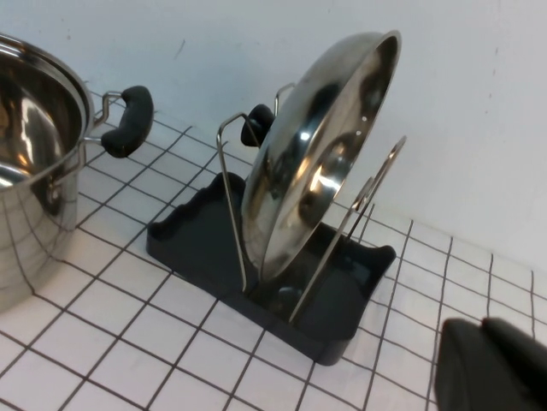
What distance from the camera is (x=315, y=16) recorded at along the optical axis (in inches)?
20.64

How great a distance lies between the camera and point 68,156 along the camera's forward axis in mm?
339

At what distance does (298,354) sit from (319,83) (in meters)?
0.225

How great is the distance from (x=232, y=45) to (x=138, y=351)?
0.348 m

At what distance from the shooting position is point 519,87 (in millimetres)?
500

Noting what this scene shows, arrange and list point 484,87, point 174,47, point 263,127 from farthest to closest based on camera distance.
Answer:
1. point 174,47
2. point 484,87
3. point 263,127

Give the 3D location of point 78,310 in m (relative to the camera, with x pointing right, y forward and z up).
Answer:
(-0.150, 0.406, -0.071)

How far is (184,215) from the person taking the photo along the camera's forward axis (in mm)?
513

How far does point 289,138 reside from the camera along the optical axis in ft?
1.045

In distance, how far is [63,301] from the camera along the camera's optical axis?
0.408 metres

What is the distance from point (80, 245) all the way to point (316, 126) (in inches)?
10.05

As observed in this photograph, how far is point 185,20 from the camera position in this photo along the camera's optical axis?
574 millimetres

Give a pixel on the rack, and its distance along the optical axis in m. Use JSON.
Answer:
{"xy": [197, 241], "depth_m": 0.497}

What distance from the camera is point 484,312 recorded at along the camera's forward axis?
530mm

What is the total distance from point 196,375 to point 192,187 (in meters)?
0.228

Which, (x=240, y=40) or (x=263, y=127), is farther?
(x=240, y=40)

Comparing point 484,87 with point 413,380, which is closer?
point 413,380

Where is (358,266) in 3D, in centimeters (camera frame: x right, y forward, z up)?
(9.1, 52.3, -4.8)
